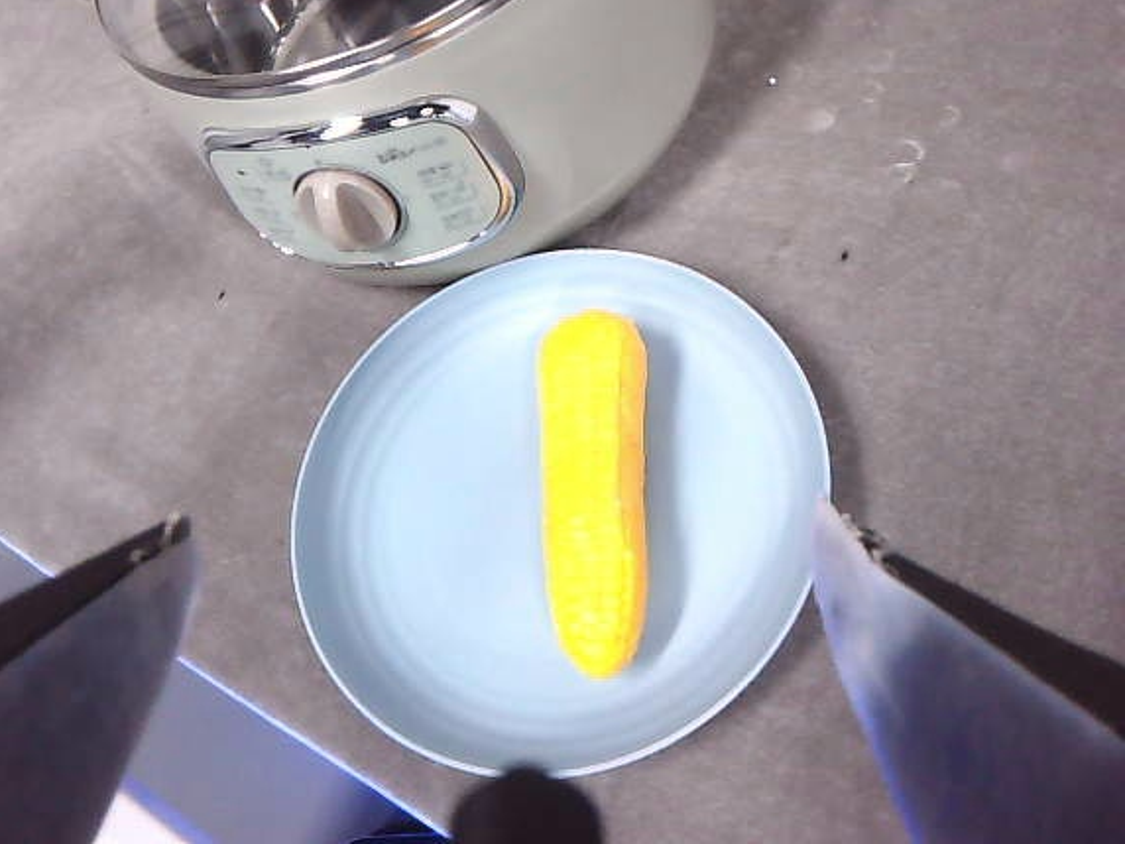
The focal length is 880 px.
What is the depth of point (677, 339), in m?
0.354
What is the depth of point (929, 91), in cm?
38.0
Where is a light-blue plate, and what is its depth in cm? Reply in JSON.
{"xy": [414, 540], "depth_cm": 35.0}
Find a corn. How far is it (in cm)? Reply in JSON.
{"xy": [594, 366], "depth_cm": 32.0}
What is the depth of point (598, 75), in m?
0.325
